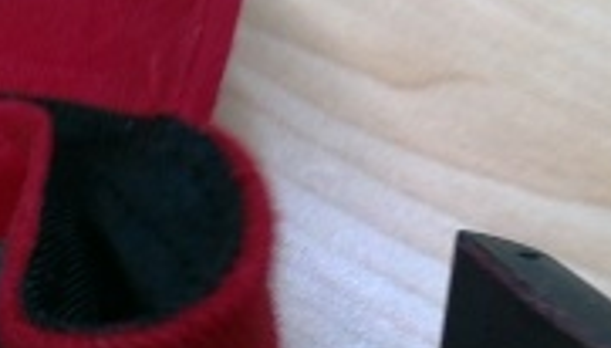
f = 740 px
quick check: point x=423, y=244 or point x=362, y=92 closer to cam? Answer: point x=423, y=244
Checking: how far is point x=376, y=133 from my camera right now? Answer: roughly 0.164 meters
Tell me the distance from the camera to point x=430, y=177. Answer: roughly 0.157 meters
In this photo, does point x=599, y=140 lie less than 0.3 meters from the point the shot was taken from? Yes or no? Answer: yes
distance camera point x=38, y=25 Answer: roughly 0.177 meters
